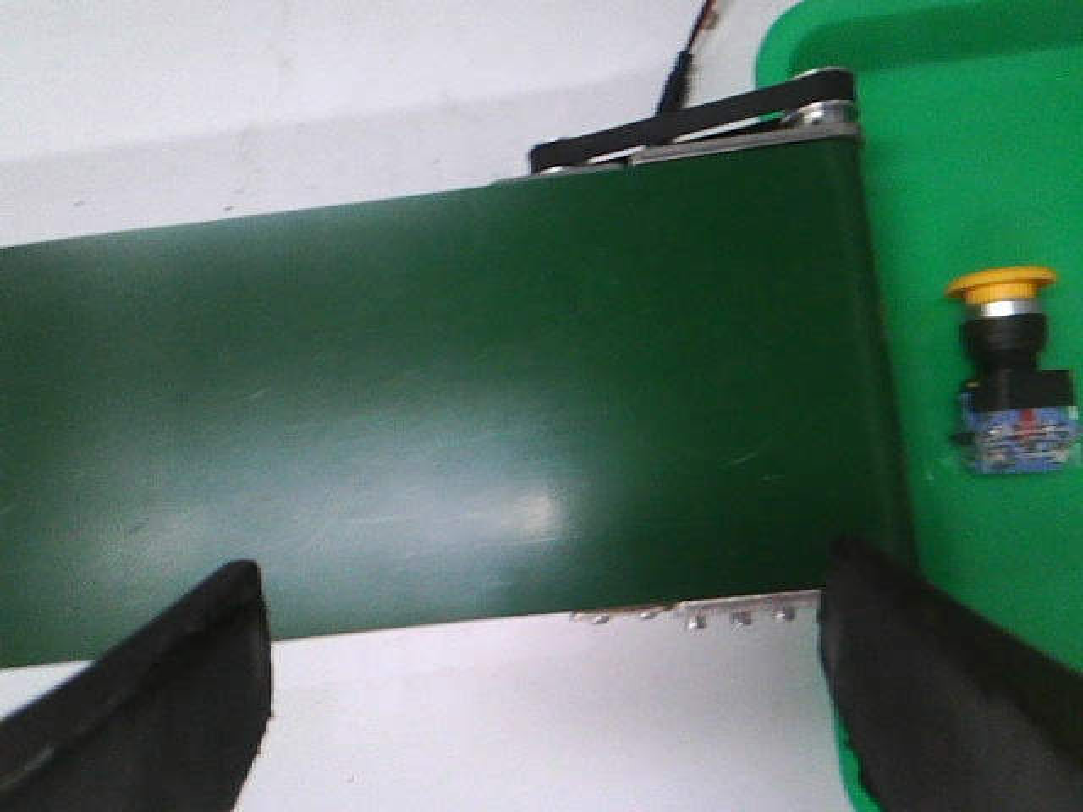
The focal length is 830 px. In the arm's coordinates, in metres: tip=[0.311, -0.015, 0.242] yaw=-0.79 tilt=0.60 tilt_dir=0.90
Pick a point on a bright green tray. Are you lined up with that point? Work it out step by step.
Bright green tray: pixel (968, 85)
Where the gripper would land, going straight down: (597, 600)
Gap right in the image ≈ 0.162 m
Gap up in the image ≈ 0.209 m
Image right, in the arm's axes = (cos(yaw), sin(yaw)) = (cos(-0.79), sin(-0.79)) = (0.704, -0.710)
Image up, in the arm's axes = (-sin(yaw), cos(yaw)) = (0.710, 0.704)
Move = gap right · image right + gap up · image up = 0.162 · (0.704, -0.710) + 0.209 · (0.710, 0.704) = (0.262, 0.032) m
Target = tip + move = (0.311, -0.015) + (0.262, 0.032) = (0.573, 0.017) m
Distance to move = √(0.262² + 0.032²) = 0.264 m
Lined up (within 0.02 m)? 0.264 ≥ 0.02, so no
